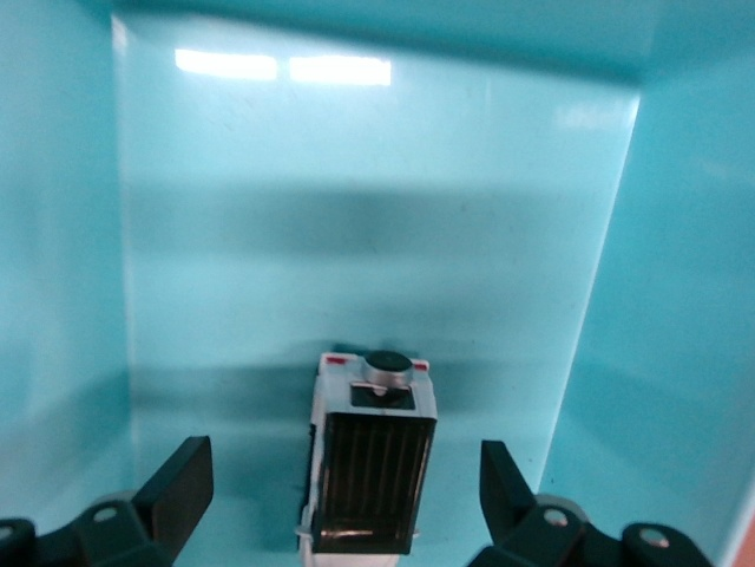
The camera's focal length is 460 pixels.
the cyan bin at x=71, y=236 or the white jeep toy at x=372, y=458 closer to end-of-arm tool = the white jeep toy
